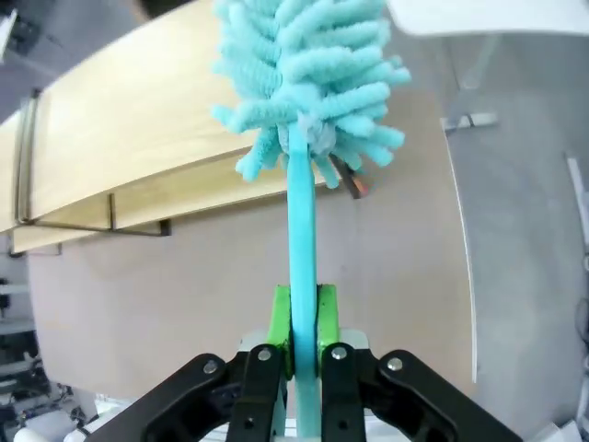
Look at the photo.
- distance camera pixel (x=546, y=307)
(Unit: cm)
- It's roughly 113.4 centimeters from the lens.
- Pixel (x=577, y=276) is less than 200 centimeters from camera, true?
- yes
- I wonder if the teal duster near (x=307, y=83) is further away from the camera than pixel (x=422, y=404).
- yes
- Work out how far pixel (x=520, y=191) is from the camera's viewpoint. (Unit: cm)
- It's about 119.9 centimeters away.
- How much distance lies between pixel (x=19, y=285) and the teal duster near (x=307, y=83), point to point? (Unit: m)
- ~2.416 meters
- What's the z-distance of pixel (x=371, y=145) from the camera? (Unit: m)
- Roughly 0.129 meters from the viewpoint.
